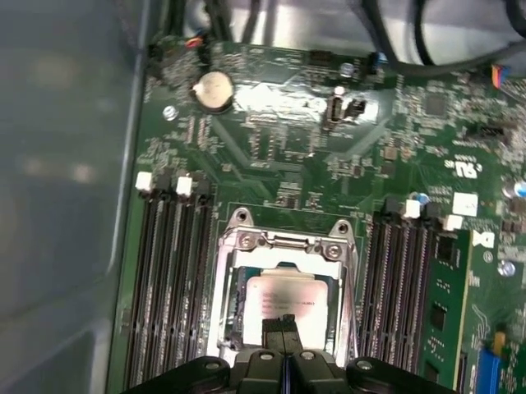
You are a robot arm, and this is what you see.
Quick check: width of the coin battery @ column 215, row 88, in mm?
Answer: Around 22 millimeters, I'd say.
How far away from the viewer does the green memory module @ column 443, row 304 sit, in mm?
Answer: Close to 159 millimeters.
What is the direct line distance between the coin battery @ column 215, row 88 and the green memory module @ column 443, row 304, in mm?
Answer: ~160 millimeters
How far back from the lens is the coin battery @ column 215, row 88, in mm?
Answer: Estimated at 175 millimeters.
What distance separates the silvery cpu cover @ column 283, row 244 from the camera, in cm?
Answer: Looks like 17 centimeters.
